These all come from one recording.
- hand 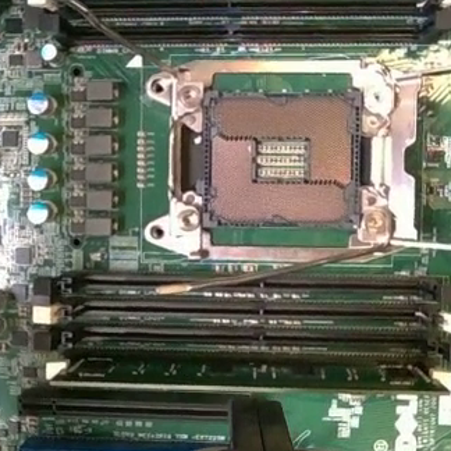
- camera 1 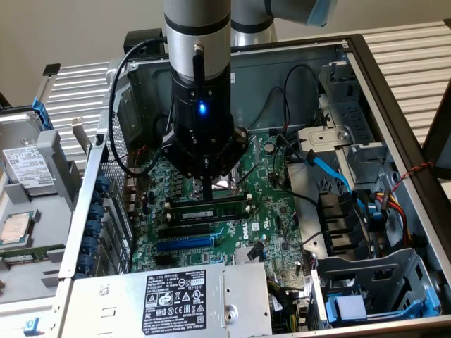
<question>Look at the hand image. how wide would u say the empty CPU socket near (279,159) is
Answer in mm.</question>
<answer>Around 58 mm across.</answer>
